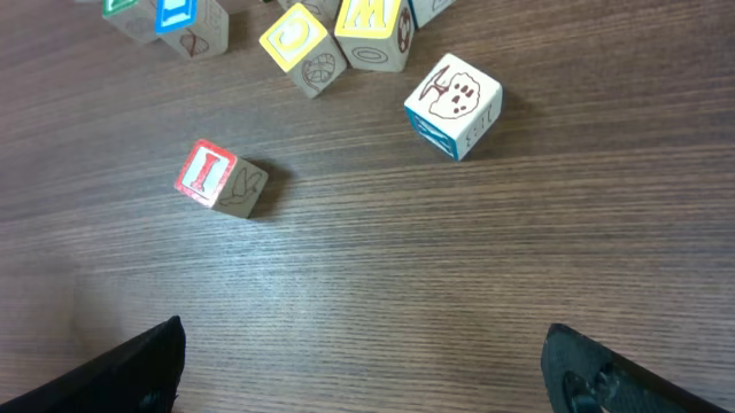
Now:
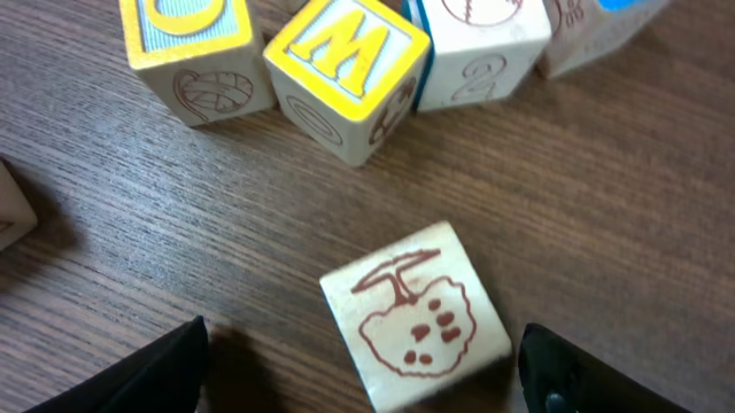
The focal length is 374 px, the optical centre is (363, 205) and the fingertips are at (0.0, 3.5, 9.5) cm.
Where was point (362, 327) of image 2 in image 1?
[430, 110]
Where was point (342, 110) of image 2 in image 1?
[380, 36]
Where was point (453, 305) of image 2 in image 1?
[465, 82]
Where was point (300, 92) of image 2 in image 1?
[358, 41]
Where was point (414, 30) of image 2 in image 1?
out of view
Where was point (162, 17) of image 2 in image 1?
[286, 45]
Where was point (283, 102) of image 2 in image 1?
[351, 59]
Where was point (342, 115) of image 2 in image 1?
[381, 38]
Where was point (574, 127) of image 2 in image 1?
out of view
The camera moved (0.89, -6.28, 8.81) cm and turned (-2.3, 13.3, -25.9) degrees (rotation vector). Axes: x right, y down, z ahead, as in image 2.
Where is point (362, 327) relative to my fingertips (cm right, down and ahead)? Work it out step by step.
In image 1: (430, 110)
Lens distortion: small
With the camera's turn undone = (430, 110) rotated by (2.3, -13.3, 25.9) degrees = (383, 116)
Parallax in y = 116 - 327 = -211 px
Pixels from centre = 116 - 205 = -89 px
Depth = (focal length × move down - pixels from centre × move ahead) / parallax = (374 × (-6.28) - (-89) × 8.81) / (-211) = (-2348.72 - (-784.09)) / (-211) = -1564.63 / (-211) = 7.4 cm
Right of the camera = (x - centre x) × depth / focal length = (362 - 363) × 7.4 / 374 = 0.0 cm
Down from the camera = (y - centre y) × depth / focal length = (327 - 205) × 7.4 / 374 = 2.4 cm
From the fingertips = (right, down, depth) - fingertips = (0.0, 2.4, 7.4) - (0.0, 3.5, 9.5) = (0.0, -1.1, -2.1) cm
Between the fingers? maybe
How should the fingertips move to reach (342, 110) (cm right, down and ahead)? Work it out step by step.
In image 1: (380, 36)
Lens distortion: small
With the camera's turn undone = (380, 36) rotated by (2.3, -13.3, 25.9) degrees = (372, 25)
Parallax in y = 25 - 110 = -85 px
Pixels from centre = 25 - 205 = -180 px
Depth = (focal length × move down - pixels from centre × move ahead) / parallax = (374 × (-6.28) - (-180) × 8.81) / (-85) = (-2348.72 - (-1585.8)) / (-85) = -762.92 / (-85) = 9.0 cm
Right of the camera = (x - centre x) × depth / focal length = (342 - 363) × 9.0 / 374 = -0.5 cm
Down from the camera = (y - centre y) × depth / focal length = (110 - 205) × 9.0 / 374 = -2.3 cm
From the fingertips = (right, down, depth) - fingertips = (-0.5, -2.3, 9.0) - (0.0, 3.5, 9.5) = (-0.5, -5.8, -0.5) cm
Between the fingers? no
